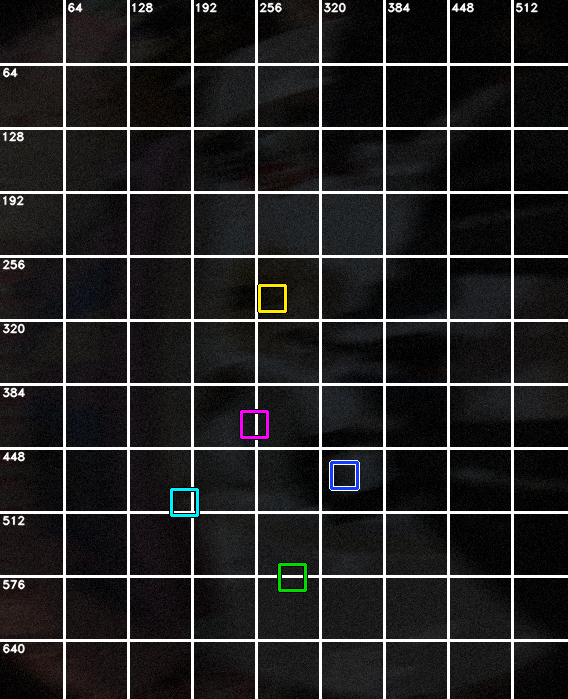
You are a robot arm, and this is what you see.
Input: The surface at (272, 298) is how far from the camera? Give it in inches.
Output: 6.4 inches
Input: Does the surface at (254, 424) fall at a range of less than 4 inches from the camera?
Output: no
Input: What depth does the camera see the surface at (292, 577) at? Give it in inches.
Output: 5.8 inches
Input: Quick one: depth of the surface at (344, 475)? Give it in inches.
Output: 5.7 inches
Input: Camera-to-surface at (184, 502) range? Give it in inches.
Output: 6.4 inches
